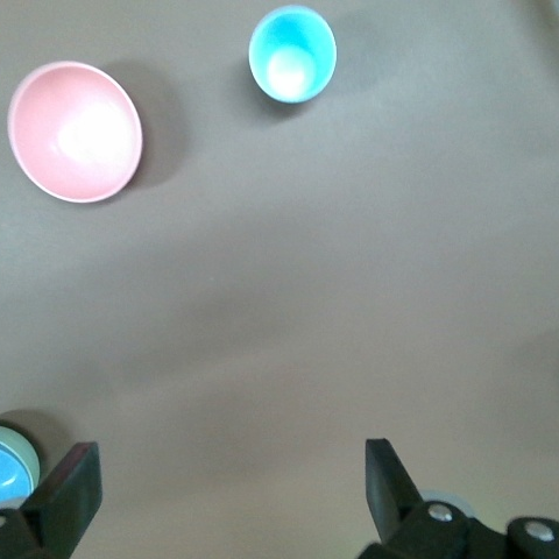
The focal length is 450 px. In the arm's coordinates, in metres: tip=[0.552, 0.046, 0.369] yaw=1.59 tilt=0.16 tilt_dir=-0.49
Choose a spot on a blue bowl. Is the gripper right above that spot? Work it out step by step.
Blue bowl: pixel (291, 46)
Going straight down, the gripper lands at: (277, 251)
Gap right in the picture ≈ 0.016 m
Gap up in the picture ≈ 0.217 m
Picture right, in the arm's axes = (cos(yaw), sin(yaw)) = (cos(1.59), sin(1.59)) = (-0.019, 1.000)
Picture up, in the arm's axes = (-sin(yaw), cos(yaw)) = (-1.000, -0.019)
Move = gap right × picture right + gap up × picture up = 0.016 × (-0.019, 1.000) + 0.217 × (-1.000, -0.019) = (-0.217, 0.012) m
New position = tip + move = (0.552, 0.046) + (-0.217, 0.012) = (0.335, 0.058) m
Length of the move = √((-0.217)² + 0.012²) = 0.217 m
Lined up (within 0.02 m)? 0.217 ≥ 0.02, so no
